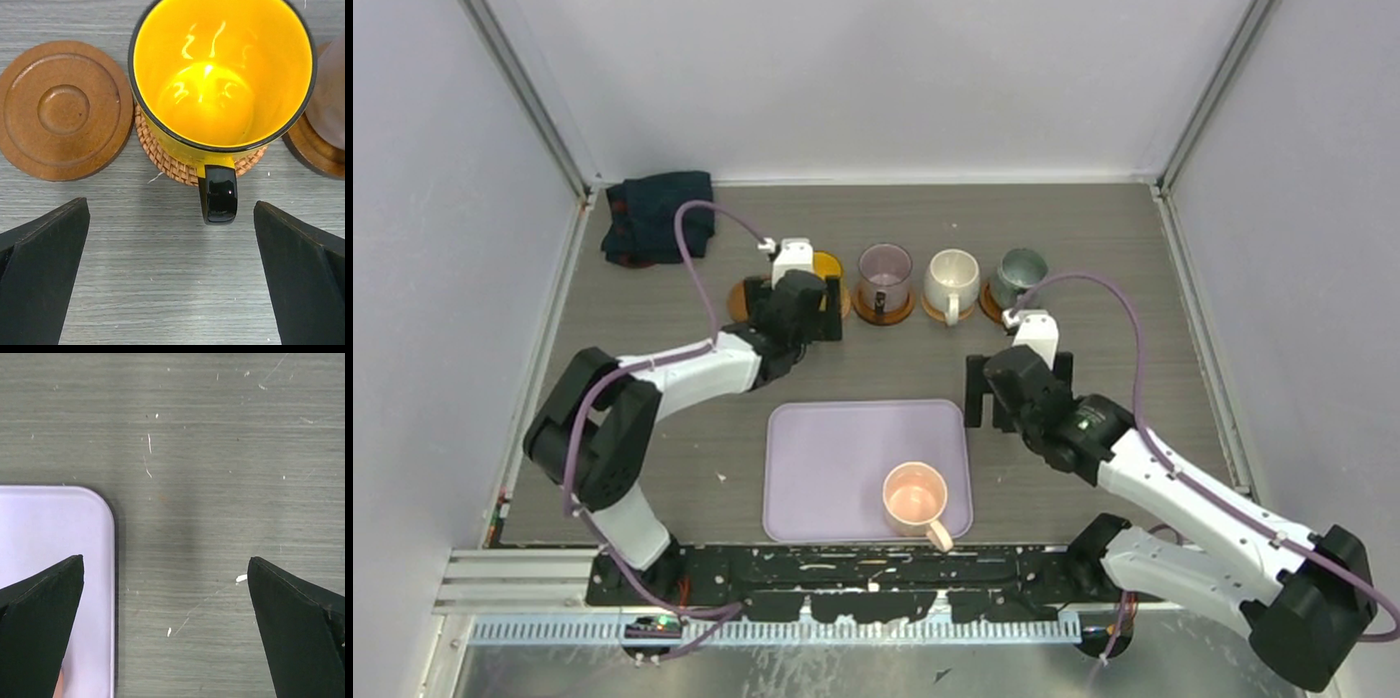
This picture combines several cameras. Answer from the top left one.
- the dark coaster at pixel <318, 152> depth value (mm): 206
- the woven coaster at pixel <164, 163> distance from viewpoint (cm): 21
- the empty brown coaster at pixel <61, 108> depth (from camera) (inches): 9
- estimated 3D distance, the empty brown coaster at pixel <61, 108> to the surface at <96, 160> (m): 0.05
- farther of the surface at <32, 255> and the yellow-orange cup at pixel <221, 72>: yellow-orange cup at pixel <221, 72>
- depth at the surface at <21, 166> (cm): 21
